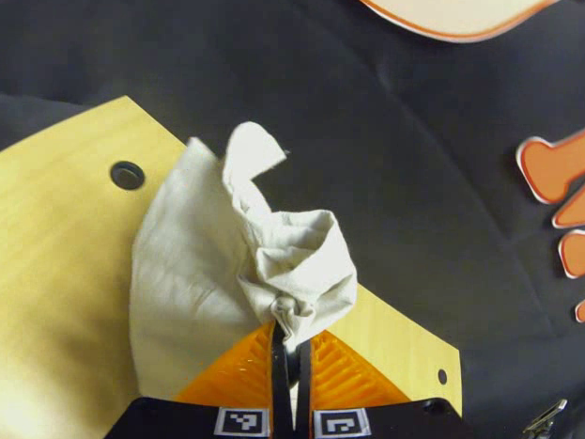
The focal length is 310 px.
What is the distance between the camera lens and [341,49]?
11.44 inches

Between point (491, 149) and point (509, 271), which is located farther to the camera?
point (509, 271)

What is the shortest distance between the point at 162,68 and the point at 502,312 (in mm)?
781

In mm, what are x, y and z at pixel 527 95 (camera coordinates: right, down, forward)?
(278, -158, 243)

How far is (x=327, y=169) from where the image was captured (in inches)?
16.38

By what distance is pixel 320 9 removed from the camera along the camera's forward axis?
26.3cm

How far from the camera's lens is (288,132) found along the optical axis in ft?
1.30

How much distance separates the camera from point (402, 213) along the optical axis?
41.8 cm

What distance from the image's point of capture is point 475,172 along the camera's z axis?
337mm

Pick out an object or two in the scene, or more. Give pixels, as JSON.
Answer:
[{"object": "trousers", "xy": [246, 248]}]

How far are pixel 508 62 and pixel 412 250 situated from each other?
34.6 centimetres

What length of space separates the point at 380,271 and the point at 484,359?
16.54 inches

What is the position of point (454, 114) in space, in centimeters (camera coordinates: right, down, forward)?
(19.3, -13.8, 29.9)

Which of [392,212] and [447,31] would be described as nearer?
[447,31]

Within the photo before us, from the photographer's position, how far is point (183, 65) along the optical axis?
36.9 centimetres

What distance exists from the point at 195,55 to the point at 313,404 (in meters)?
0.45

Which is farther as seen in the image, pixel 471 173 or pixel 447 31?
pixel 471 173

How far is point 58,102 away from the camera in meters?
0.47
